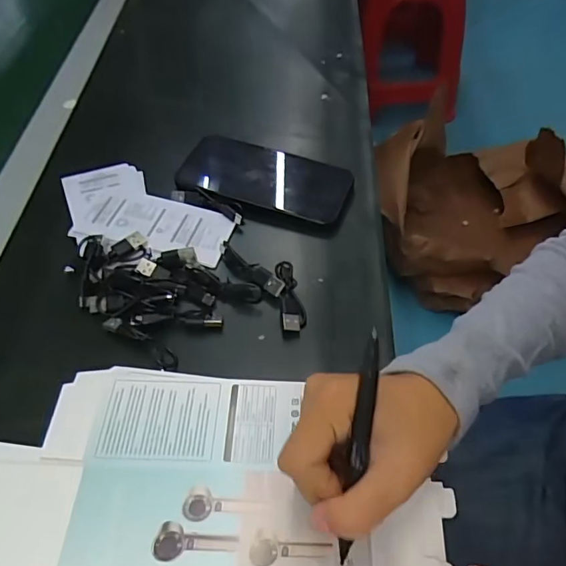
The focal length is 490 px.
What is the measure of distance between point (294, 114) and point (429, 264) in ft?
2.463

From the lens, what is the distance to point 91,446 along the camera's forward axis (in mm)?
288

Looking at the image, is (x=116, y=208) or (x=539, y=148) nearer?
(x=116, y=208)

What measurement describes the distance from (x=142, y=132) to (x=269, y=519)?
1.440 feet

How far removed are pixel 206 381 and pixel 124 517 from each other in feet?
0.293

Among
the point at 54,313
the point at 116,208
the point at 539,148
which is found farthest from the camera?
the point at 539,148

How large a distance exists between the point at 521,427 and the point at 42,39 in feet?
3.236

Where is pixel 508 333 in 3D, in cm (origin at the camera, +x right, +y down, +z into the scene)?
(13.9, 3.1, 29.2)

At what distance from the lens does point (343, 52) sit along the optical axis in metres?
0.585

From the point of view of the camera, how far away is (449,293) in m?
1.142

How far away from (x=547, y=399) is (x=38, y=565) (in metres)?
0.452

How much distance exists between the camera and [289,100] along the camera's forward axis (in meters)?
0.524

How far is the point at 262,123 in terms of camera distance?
0.508 meters

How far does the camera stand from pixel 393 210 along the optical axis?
1172 mm

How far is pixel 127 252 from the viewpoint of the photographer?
38.4cm

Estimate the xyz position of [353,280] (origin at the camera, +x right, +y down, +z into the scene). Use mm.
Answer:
(57, -2, 384)

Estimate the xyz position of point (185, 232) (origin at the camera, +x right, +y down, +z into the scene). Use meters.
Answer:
(-0.080, -0.041, 0.406)

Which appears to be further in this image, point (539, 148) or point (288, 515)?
point (539, 148)

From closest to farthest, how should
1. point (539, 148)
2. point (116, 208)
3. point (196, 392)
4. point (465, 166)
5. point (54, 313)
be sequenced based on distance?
1. point (196, 392)
2. point (54, 313)
3. point (116, 208)
4. point (539, 148)
5. point (465, 166)

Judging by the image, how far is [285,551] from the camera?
253 millimetres

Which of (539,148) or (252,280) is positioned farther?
(539,148)

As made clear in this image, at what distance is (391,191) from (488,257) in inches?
11.08

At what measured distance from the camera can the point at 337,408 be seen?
227 millimetres
